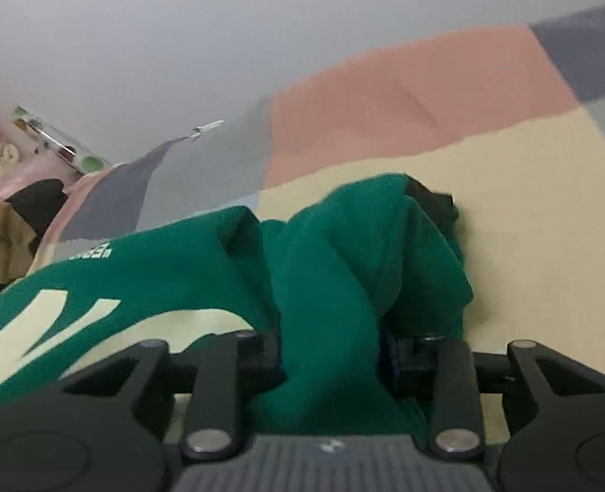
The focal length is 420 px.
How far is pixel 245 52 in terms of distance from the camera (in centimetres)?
126.2

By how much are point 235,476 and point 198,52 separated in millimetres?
1443

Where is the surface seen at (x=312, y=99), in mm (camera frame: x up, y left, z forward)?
(121, -7, 339)

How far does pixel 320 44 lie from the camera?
120.4 centimetres

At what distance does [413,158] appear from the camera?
0.25 metres

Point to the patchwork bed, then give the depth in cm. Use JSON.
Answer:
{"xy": [556, 235], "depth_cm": 16.3}

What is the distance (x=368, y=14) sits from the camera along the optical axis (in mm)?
1112

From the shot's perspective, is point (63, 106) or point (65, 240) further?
point (63, 106)

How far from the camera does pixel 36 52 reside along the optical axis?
1.34 m

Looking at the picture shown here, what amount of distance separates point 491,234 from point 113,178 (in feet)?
1.59

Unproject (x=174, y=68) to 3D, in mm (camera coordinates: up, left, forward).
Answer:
(604, 451, 1335)

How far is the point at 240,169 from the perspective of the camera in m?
0.35

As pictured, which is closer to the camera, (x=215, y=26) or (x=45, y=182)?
(x=45, y=182)

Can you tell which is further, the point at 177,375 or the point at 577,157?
the point at 577,157

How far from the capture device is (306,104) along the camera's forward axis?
340mm

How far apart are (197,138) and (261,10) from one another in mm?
936

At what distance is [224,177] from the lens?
1.162 feet

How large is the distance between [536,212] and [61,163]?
1.77 meters
